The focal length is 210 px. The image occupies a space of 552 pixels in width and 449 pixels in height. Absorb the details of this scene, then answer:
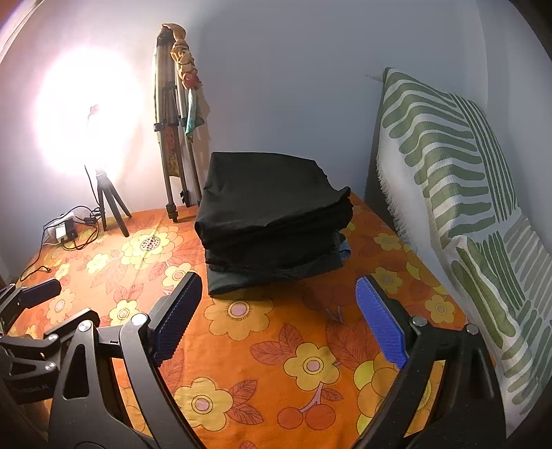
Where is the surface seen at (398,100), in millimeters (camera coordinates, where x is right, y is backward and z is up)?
(326, -440, 319)

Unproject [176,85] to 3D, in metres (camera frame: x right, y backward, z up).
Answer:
(-0.226, -0.373, 0.302)

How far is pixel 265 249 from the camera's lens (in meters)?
0.278

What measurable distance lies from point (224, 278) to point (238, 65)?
49.0cm

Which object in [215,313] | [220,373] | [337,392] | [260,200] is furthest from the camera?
[260,200]

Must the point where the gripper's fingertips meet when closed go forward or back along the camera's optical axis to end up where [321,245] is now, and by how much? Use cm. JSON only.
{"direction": "forward", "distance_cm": 16.3}

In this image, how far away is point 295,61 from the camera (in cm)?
44.3

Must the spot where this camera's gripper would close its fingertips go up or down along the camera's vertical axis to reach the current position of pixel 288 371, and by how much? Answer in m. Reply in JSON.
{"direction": "down", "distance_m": 0.153}

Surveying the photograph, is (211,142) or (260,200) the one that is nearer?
(260,200)

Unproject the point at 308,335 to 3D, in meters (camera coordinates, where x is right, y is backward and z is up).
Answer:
(0.044, -0.263, -0.161)

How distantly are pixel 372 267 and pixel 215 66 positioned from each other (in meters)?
0.587

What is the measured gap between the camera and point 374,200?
0.646 meters

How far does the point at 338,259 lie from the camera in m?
0.348

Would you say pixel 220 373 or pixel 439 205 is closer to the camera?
pixel 220 373

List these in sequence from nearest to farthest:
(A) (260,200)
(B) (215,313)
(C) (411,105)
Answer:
(B) (215,313) < (A) (260,200) < (C) (411,105)

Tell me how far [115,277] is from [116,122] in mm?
411

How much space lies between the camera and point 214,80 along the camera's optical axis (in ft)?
1.448

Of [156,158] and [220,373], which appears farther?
[156,158]

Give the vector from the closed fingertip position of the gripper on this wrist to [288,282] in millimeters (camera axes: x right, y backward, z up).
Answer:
(18, -220, -70)

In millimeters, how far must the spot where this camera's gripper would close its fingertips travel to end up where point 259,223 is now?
151

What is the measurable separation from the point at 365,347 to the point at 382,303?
0.728 feet

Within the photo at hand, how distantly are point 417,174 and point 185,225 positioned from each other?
59.9 cm

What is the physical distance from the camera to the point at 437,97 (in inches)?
16.33

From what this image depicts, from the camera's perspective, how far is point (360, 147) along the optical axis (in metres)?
0.607

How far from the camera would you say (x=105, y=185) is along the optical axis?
0.416m

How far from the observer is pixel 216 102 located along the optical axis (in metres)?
0.473

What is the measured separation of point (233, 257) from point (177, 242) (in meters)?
0.236
